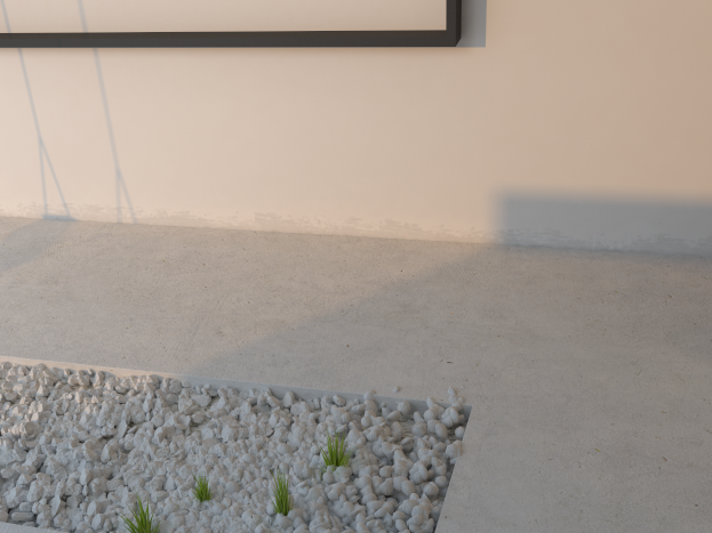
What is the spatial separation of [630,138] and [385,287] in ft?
3.16

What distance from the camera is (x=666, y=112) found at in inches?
139

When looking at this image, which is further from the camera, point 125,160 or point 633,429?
point 125,160

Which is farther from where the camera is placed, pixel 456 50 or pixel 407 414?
pixel 456 50

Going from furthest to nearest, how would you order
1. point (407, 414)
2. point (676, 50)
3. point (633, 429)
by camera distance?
point (676, 50) > point (407, 414) > point (633, 429)

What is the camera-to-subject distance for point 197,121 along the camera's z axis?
3.98 meters

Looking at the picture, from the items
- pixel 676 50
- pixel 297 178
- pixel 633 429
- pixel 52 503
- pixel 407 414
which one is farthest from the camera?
pixel 297 178

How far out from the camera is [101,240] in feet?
13.6

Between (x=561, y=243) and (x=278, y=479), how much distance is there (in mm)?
1753

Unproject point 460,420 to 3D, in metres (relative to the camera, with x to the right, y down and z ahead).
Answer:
(0.30, 0.45, 2.91)

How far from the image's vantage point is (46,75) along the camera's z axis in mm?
4065

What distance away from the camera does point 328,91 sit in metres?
3.80

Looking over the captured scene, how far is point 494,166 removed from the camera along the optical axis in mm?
3765

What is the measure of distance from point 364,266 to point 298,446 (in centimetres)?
109

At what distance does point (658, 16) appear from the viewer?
3.41 m

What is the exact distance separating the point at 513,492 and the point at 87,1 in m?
2.46

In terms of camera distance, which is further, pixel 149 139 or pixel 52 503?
pixel 149 139

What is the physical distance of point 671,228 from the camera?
3.70 m

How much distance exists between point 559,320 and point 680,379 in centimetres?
48

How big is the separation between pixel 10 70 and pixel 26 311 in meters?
1.07

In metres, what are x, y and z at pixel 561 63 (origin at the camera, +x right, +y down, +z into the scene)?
(0.68, -0.67, 3.55)

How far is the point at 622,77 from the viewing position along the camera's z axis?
3.52 meters

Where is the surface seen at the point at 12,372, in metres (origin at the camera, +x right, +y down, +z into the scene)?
(-1.15, 0.35, 3.29)
